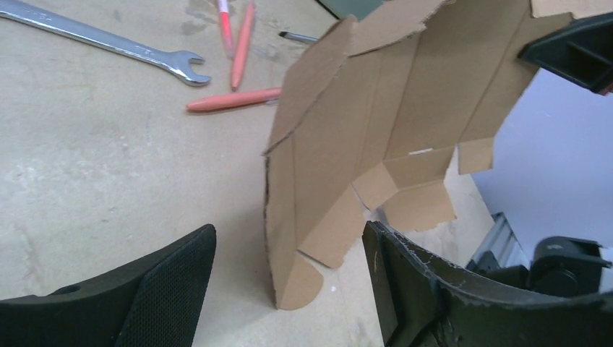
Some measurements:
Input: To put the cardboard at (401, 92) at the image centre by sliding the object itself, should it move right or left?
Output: left
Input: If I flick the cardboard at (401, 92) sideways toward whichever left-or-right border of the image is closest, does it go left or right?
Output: right
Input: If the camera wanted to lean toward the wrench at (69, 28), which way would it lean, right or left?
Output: left
